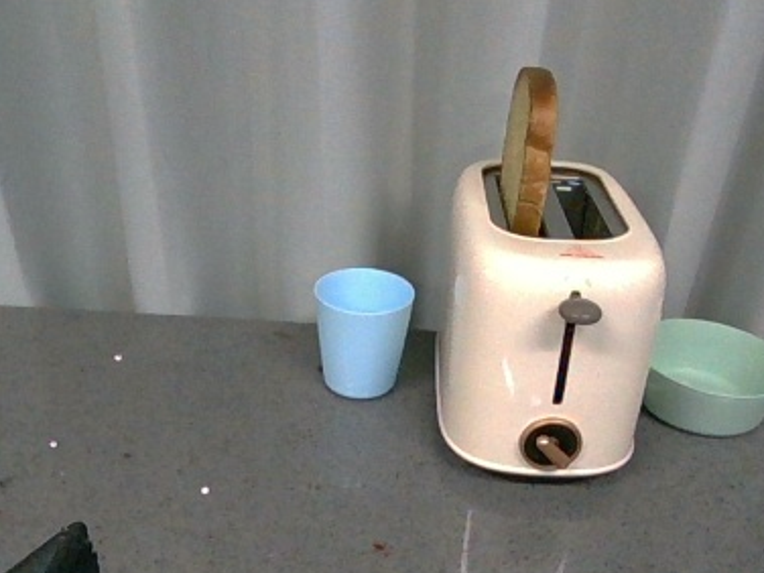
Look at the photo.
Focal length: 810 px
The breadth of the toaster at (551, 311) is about 5.2 inches.
